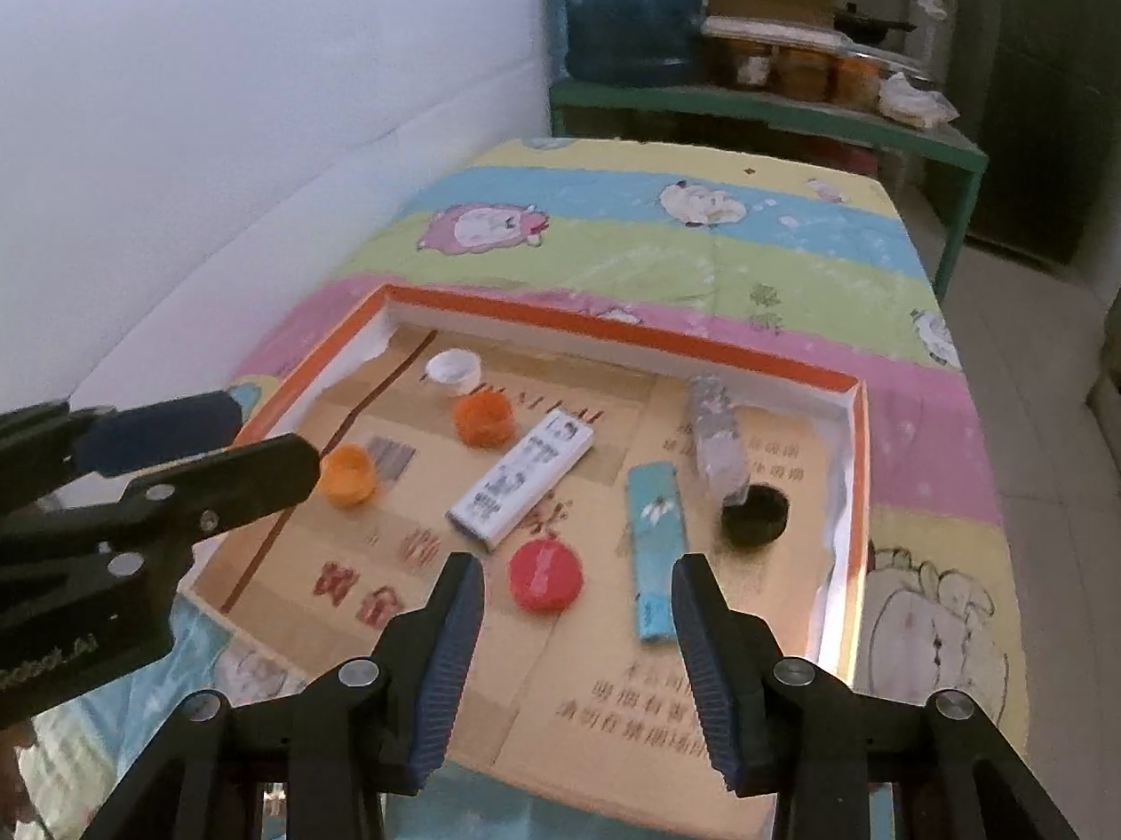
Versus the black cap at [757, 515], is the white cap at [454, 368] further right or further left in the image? left
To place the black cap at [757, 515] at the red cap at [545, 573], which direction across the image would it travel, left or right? left
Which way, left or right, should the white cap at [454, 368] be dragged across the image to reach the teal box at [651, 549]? right
